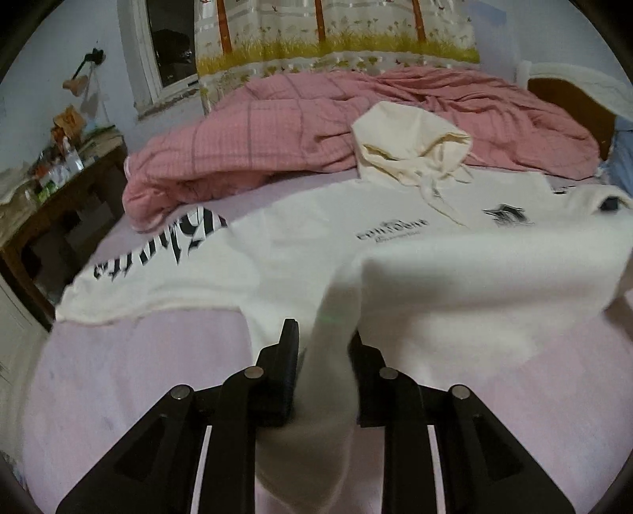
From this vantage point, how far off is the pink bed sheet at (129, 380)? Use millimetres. ~198 millimetres
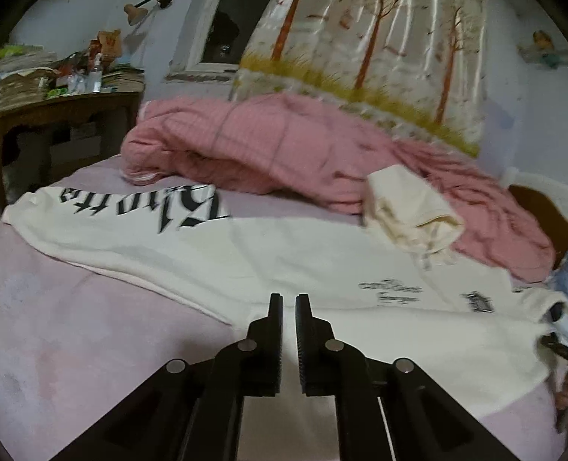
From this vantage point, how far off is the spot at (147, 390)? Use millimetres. ~48 millimetres
